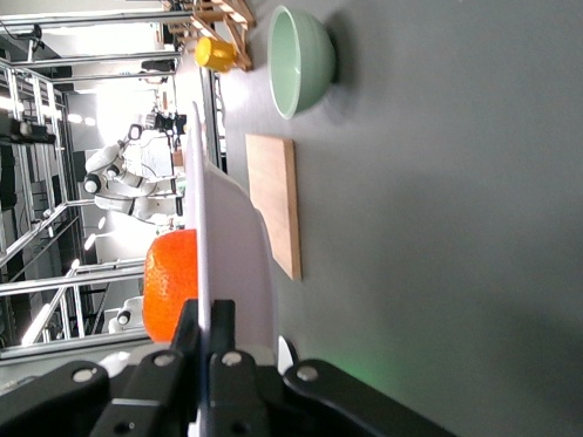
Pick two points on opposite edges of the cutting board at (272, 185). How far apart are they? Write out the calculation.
Real span: about 24.3 cm
Endpoints: (269, 136), (277, 262)
Span in the image = sqrt((277 - 269)^2 + (262 - 136)^2) = 126 px
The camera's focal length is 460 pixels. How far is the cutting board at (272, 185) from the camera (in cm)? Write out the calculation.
Distance from the camera = focal length * real span / span in the image = 460 * 24.3 / 126 = 88.7 cm
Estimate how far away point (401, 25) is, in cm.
39.2
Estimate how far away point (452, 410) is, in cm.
36.9
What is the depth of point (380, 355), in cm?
49.4
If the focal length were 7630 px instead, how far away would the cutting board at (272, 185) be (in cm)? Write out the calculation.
Distance from the camera = focal length * real span / span in the image = 7630 * 24.3 / 126 = 1471.5 cm
